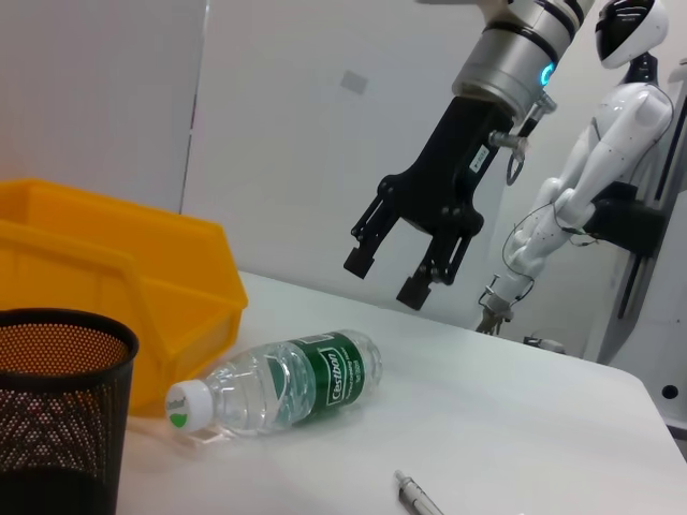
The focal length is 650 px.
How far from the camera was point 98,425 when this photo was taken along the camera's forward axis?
31.0 cm

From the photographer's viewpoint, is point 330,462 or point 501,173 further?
point 501,173

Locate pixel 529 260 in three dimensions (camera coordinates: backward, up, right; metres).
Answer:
(-1.987, 0.001, 0.586)

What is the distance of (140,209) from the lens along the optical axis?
553mm

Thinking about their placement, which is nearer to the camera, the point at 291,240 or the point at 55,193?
the point at 55,193

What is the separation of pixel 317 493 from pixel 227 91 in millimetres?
559

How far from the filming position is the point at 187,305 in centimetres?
55.1

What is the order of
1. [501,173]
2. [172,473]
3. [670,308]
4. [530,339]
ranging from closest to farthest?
[172,473] < [501,173] < [670,308] < [530,339]

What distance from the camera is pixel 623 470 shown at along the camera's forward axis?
1.730ft

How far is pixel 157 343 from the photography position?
0.425 m

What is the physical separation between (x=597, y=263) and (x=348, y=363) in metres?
2.250

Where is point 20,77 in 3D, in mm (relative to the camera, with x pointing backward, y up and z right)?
(-537, 149, -256)

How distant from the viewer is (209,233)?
21.26 inches

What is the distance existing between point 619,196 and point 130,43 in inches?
68.23

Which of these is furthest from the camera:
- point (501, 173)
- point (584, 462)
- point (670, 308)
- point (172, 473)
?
point (670, 308)

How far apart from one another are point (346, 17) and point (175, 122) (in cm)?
24.1

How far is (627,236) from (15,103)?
184.8 cm

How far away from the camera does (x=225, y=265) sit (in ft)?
1.783

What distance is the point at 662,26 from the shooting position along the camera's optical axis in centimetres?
191.2

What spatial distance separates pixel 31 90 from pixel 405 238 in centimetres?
44.9

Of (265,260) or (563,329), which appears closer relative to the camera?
(265,260)

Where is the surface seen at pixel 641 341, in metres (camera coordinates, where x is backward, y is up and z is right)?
(-2.015, -0.248, 0.931)

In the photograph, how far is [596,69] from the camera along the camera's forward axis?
8.229 feet
